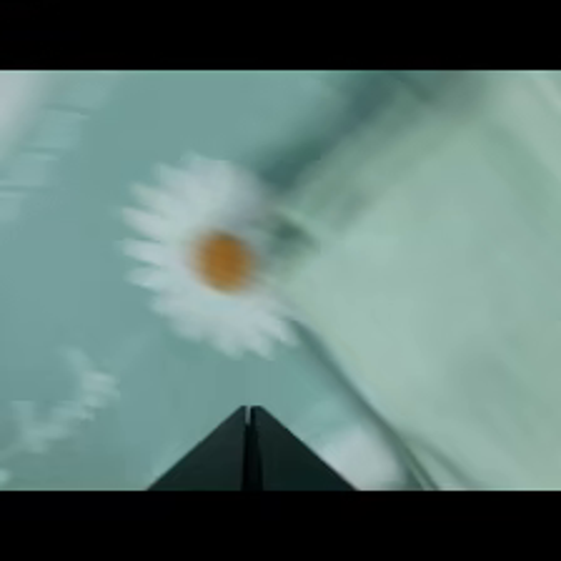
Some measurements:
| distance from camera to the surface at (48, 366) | 0.434 meters. |
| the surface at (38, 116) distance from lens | 0.366 meters. |
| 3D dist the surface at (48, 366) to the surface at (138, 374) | 0.069 meters. |
